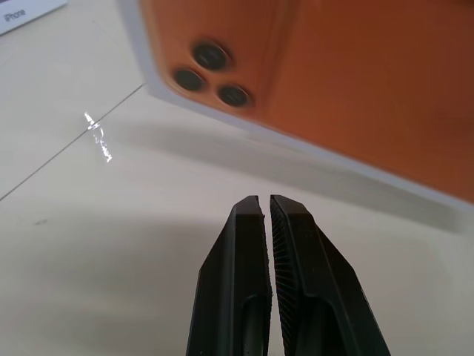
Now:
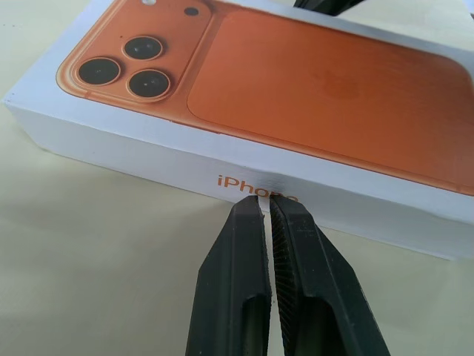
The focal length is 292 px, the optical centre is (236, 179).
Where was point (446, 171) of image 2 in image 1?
out of view
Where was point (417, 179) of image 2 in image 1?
out of view
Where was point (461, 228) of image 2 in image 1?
out of view
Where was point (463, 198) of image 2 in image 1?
out of view
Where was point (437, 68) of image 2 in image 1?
out of view
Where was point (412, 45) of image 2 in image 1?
out of view
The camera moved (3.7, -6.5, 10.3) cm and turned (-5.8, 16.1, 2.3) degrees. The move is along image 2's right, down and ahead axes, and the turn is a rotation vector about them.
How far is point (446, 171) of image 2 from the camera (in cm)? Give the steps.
In image 1: out of view, so can't triangulate
Depth by eye ≈ 9.6 cm
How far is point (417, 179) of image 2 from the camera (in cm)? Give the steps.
In image 1: out of view, so can't triangulate
Depth by eye ≈ 9.3 cm
